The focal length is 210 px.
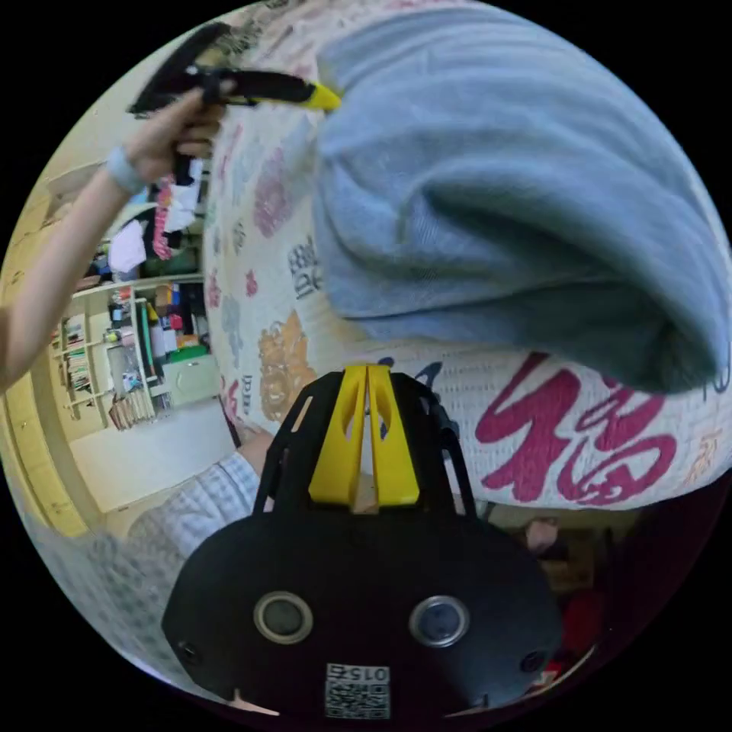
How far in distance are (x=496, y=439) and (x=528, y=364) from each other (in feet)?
0.198

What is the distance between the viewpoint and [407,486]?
0.200 feet

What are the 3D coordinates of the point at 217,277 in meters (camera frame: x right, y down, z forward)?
(-0.392, -0.248, 0.465)

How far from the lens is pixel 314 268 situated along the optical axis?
0.743 feet

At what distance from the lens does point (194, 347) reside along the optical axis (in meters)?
1.876

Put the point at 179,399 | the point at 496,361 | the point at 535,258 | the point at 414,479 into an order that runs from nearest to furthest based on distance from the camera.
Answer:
the point at 414,479 → the point at 535,258 → the point at 496,361 → the point at 179,399

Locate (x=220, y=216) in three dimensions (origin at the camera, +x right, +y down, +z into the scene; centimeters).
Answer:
(-37.6, -40.5, 40.0)

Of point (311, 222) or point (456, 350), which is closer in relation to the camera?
point (456, 350)

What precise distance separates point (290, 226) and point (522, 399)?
311 millimetres

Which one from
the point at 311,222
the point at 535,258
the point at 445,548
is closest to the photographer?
the point at 445,548

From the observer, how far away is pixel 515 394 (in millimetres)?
123

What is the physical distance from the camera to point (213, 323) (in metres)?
0.548

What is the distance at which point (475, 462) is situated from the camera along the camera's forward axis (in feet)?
0.503

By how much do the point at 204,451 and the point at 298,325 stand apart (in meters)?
3.048

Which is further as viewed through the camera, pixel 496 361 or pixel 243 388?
pixel 243 388

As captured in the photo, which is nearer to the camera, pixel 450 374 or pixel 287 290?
pixel 450 374

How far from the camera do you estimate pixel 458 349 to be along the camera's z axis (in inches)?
5.67

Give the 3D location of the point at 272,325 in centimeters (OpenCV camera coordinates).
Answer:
(-14.4, -7.1, 31.6)

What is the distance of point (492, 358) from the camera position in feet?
0.423

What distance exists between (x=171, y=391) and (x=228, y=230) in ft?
6.583

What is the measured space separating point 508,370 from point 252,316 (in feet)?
1.301

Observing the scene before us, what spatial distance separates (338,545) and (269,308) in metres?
0.337

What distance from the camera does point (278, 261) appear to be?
0.881 ft
